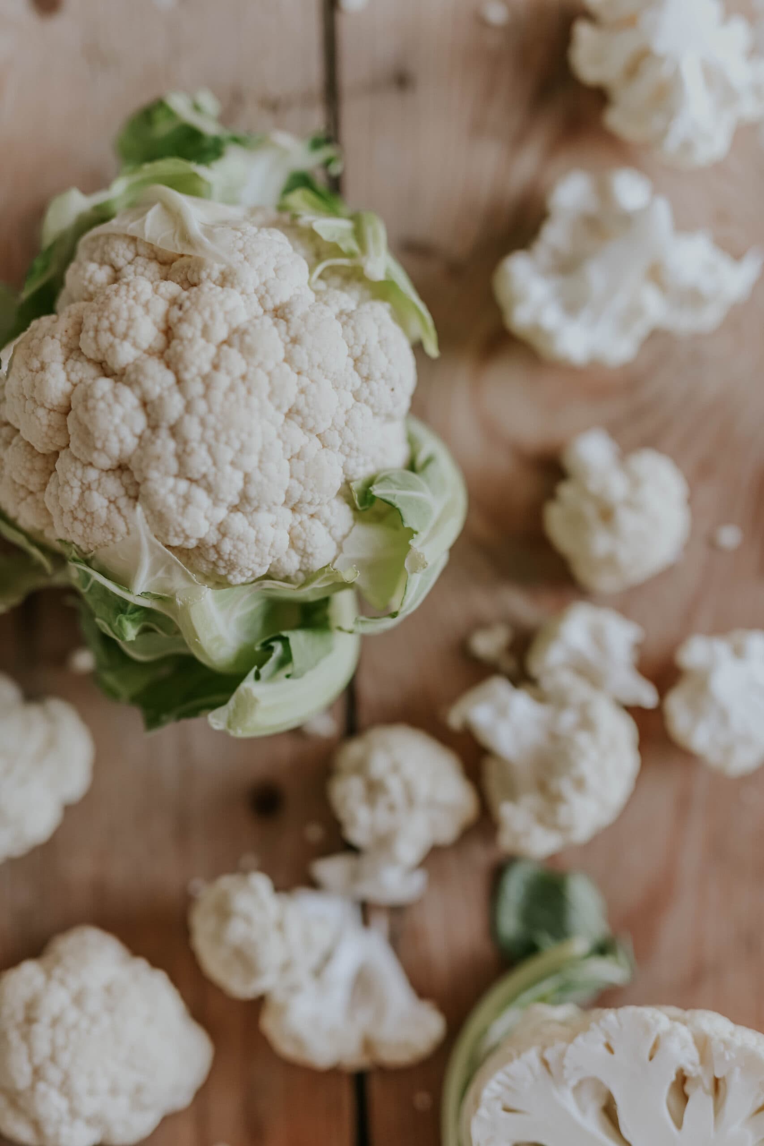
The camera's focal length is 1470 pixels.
Determine the length of the white cauliflower at pixel (312, 974). -> 9 centimetres
check: width of the leafy green wrapper leaf at pixel (544, 909) < 6 centimetres? -> Yes
What's the minimum gripper opening that fits around the white cauliflower at pixel (312, 974)? -> 5 centimetres
Quick one: depth of the leafy green wrapper leaf at pixel (544, 909)? -> 50 centimetres
What's the 3D distance the white cauliflower at pixel (312, 974) to the leafy green wrapper leaf at pixel (544, 909)? -> 8 centimetres
